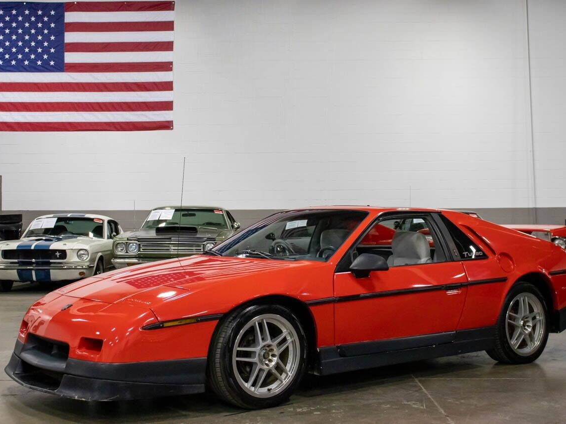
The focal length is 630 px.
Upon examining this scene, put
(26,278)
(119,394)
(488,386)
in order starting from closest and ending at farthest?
(119,394)
(488,386)
(26,278)

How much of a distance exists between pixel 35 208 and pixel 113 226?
4850 millimetres

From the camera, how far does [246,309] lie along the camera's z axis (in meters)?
3.41

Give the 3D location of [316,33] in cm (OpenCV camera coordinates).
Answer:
(81, -436, 1527)

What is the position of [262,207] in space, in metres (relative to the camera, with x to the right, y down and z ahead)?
(-0.49, -0.12, 15.06)

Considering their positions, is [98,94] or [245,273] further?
[98,94]

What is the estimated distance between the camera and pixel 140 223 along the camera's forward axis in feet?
49.2

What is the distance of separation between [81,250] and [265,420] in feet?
21.8

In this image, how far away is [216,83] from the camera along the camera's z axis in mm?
15127

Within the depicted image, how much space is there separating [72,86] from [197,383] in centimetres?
1304

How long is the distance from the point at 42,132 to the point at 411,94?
29.2 feet

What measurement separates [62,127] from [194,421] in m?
12.9

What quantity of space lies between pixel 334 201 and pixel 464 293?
35.7ft

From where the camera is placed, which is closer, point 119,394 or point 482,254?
point 119,394

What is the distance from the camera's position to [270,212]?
15069mm

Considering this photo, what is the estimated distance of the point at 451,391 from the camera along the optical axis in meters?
3.85

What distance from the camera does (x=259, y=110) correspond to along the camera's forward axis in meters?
15.2

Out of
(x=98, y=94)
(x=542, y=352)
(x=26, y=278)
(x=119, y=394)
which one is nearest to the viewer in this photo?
(x=119, y=394)

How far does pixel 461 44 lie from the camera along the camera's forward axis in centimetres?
1530

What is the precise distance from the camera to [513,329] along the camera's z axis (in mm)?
4542

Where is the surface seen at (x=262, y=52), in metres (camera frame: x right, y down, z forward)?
(-0.51, -3.86, 15.24)

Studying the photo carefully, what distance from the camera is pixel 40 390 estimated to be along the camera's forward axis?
3.28 meters

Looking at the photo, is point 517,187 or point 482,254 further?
point 517,187
